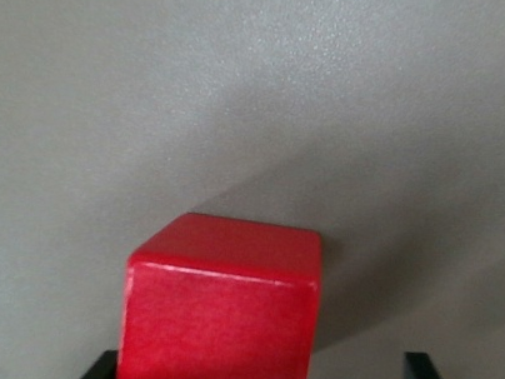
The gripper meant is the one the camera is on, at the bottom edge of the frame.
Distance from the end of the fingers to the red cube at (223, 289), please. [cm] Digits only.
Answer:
5.7
